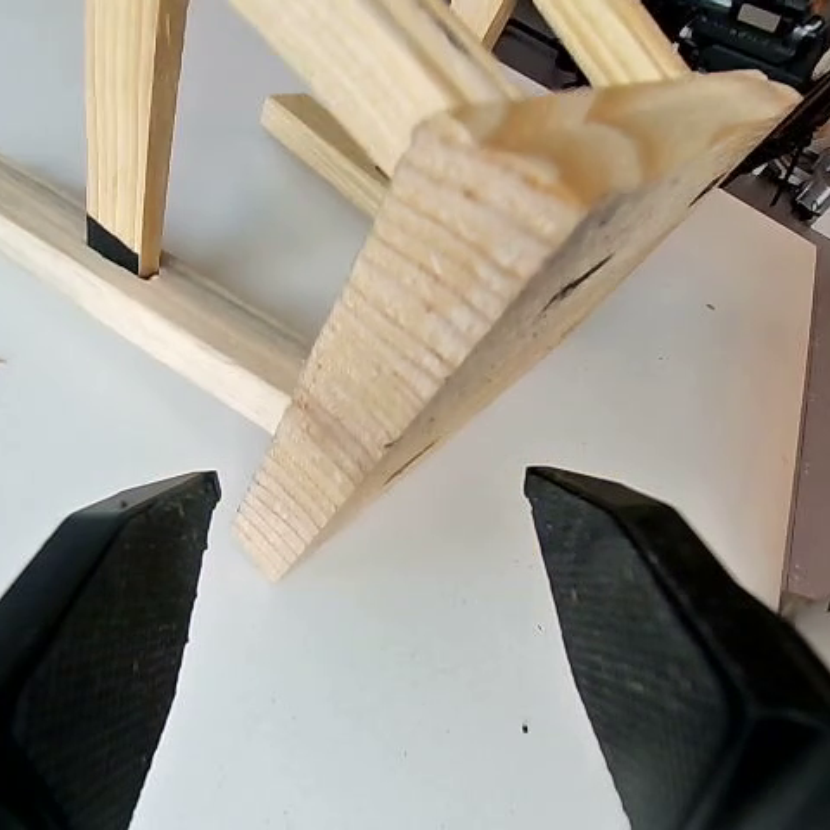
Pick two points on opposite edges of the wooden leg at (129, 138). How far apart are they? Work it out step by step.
Real span: about 2.9 cm
Edge pixels: (87, 138), (172, 138)
Apparent span = 172 - 87 = 85 px
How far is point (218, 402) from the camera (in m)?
0.202
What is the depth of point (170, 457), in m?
0.181
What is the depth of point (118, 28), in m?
0.151
